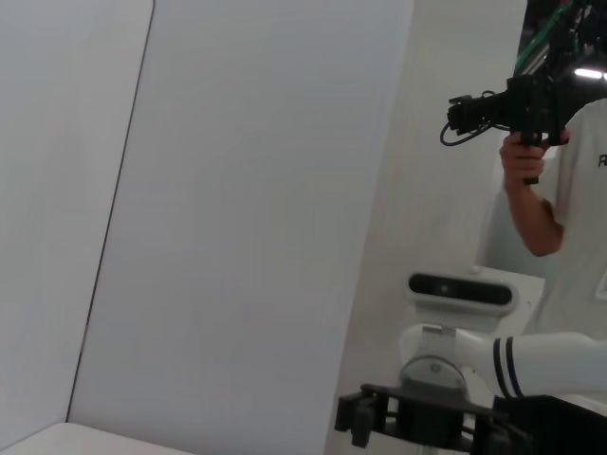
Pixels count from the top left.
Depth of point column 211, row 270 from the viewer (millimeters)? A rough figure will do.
around 858 millimeters
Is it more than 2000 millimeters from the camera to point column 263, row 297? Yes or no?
no
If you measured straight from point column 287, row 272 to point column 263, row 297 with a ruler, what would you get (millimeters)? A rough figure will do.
around 52 millimeters
